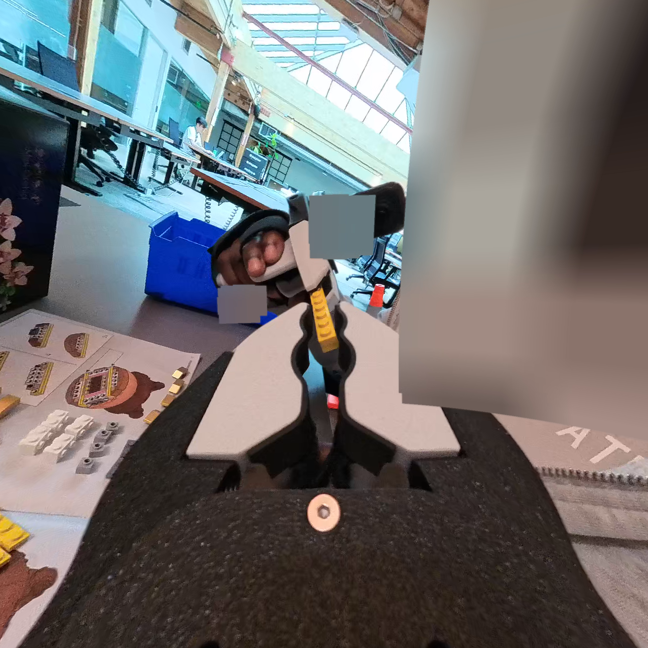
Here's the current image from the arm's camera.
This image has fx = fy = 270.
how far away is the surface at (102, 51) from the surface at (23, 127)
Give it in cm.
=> The distance is about 637.4 cm.
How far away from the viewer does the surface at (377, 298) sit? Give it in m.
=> Looks like 1.983 m.
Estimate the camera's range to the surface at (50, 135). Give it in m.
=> Close to 0.240 m.
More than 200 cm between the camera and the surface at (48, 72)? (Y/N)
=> Y
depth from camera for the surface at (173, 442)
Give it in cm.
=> The surface at (173, 442) sits about 6.7 cm away.
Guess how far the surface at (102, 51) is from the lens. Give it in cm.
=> Maybe 411.6 cm.
